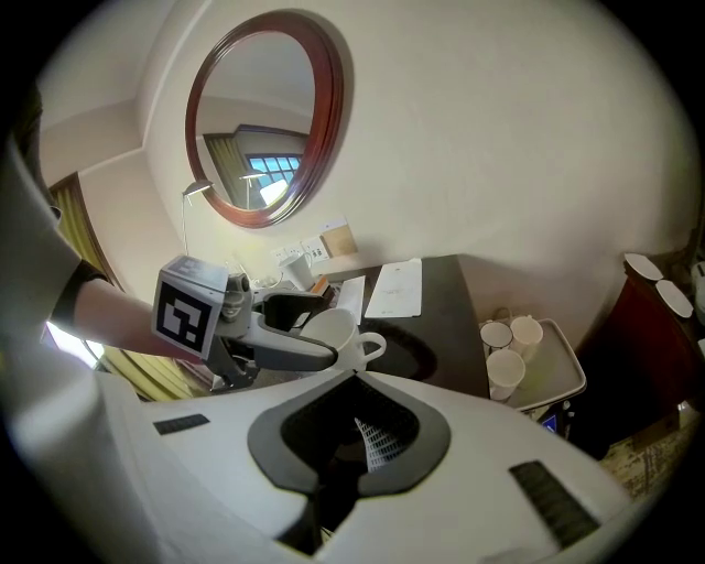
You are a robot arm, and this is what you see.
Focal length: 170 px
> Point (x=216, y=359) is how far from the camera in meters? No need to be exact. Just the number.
0.12
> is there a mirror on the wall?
Yes, there is
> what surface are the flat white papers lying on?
A dark desk or tabletop
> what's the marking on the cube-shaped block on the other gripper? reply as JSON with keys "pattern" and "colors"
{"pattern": "square fiducial marker", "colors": ["black", "white"]}
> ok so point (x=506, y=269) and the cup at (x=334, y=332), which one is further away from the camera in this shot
point (x=506, y=269)
